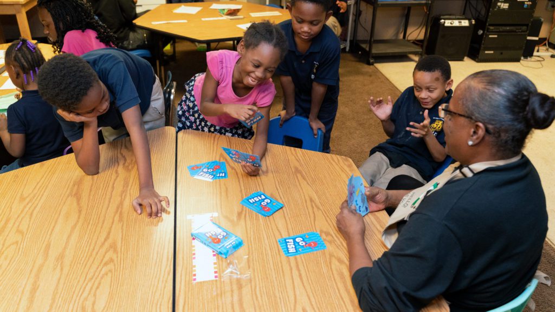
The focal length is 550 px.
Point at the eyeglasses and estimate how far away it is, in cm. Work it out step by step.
Position in the image: (447, 111)
Edge pixels: (438, 108), (490, 131)
Span in the image = sqrt((490 - 438)^2 + (131 - 108)^2) = 57 px
Actual span: about 12.2 cm
Distance = focal length * actual span / span in the image = 550 * 12.2 / 57 = 117.7 cm
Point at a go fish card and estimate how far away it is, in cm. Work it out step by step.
Position in the image: (217, 239)
Edge pixels: (193, 229), (239, 247)
Span in the image = sqrt((239 - 193)^2 + (247 - 229)^2) = 49 px
Actual span: about 11.2 cm
Distance = focal length * actual span / span in the image = 550 * 11.2 / 49 = 125.7 cm
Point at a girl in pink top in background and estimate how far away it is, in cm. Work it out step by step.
Position in the image: (236, 89)
Edge pixels: (211, 131), (272, 25)
Span in the image = sqrt((272 - 211)^2 + (131 - 25)^2) = 122 px
Actual span: about 38.0 cm
Distance = focal length * actual span / span in the image = 550 * 38.0 / 122 = 171.3 cm
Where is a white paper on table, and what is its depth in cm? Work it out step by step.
Position in the image: (202, 252)
Edge pixels: (199, 214), (205, 280)
Span in the image = sqrt((205 - 199)^2 + (280 - 214)^2) = 66 px
Actual span: about 14.4 cm
Distance = focal length * actual span / span in the image = 550 * 14.4 / 66 = 120.0 cm
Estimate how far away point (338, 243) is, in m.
1.27
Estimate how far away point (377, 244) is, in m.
1.27
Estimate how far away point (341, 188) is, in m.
1.47
